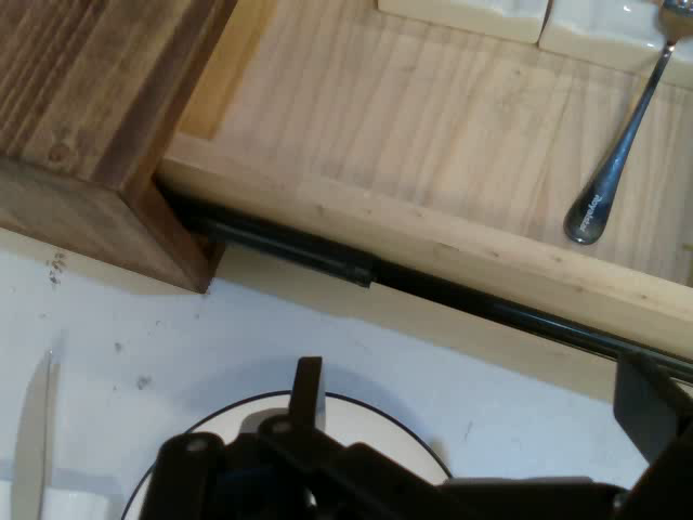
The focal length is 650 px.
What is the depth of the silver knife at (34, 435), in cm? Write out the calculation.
Physical size ≈ 1.7 cm
Endpoints: (17, 434), (46, 436)
Size in pixels = √((46 - 17)² + (436 - 434)²) = 29 px
Distance from the camera = focal length × physical size / size in pixels = 650 × 1.7 / 29 = 38.1 cm
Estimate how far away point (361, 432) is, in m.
0.337
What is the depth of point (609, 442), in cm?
35.4
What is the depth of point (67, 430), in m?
0.372
